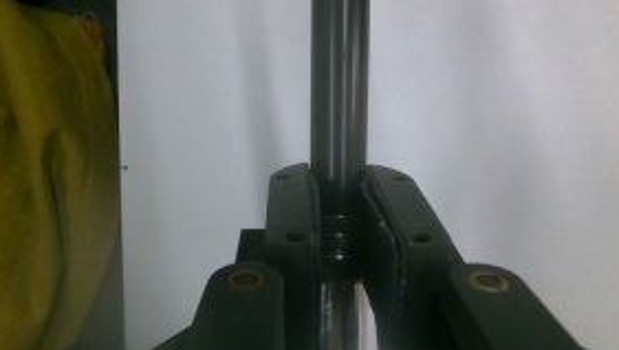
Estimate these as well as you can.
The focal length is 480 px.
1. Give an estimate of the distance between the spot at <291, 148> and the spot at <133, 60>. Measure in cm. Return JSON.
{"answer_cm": 8.1}
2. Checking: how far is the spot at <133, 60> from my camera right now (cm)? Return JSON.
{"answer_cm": 20.7}
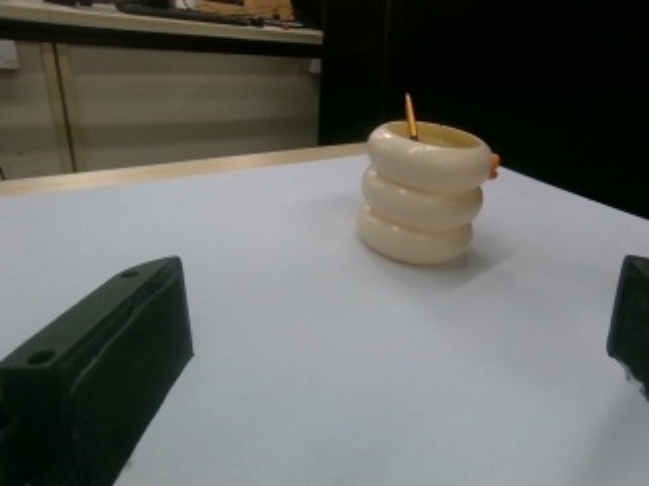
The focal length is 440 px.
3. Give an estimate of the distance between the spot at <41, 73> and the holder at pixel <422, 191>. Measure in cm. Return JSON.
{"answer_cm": 136.3}
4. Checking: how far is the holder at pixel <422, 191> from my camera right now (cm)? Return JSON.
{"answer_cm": 32.9}
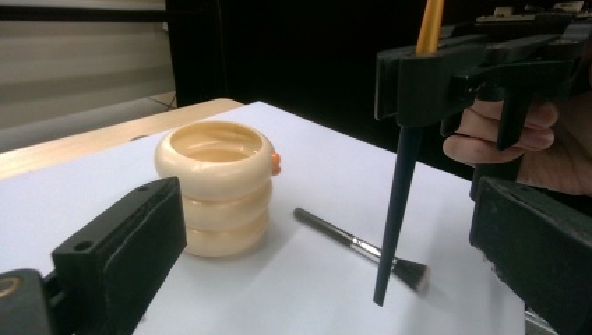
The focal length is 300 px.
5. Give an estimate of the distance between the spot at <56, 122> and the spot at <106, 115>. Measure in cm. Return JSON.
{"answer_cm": 20.0}
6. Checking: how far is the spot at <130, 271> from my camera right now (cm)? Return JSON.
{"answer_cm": 6.4}
